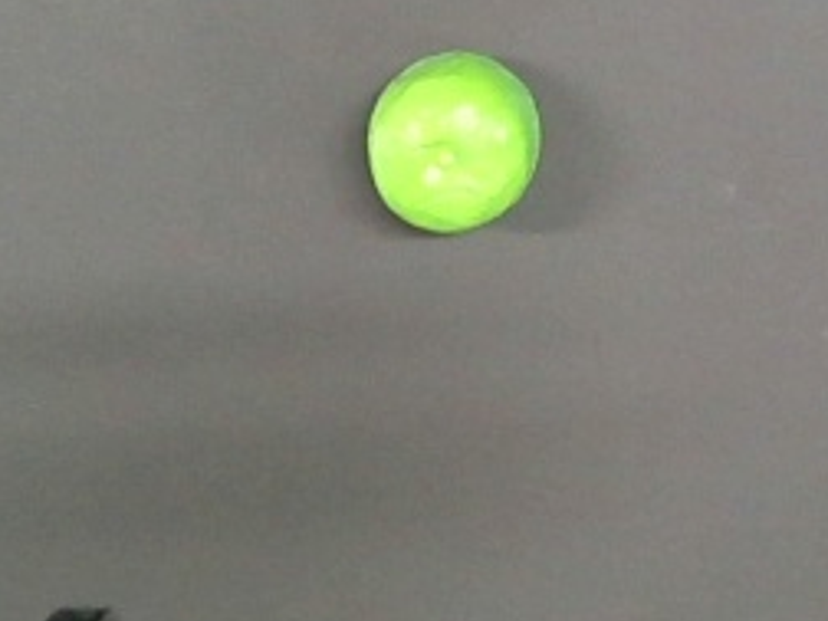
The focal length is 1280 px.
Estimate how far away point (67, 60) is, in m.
0.587
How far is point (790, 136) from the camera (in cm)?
59.4
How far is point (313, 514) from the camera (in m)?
0.639
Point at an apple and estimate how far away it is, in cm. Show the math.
Location: (455, 146)
Endpoints: (453, 54), (453, 234)
Apparent size = 234 − 54 = 180 px
Physical size ≈ 7.7 cm
Distance = focal length × physical size ÷ apparent size = 1280 × 7.7 ÷ 180 = 54.8 cm
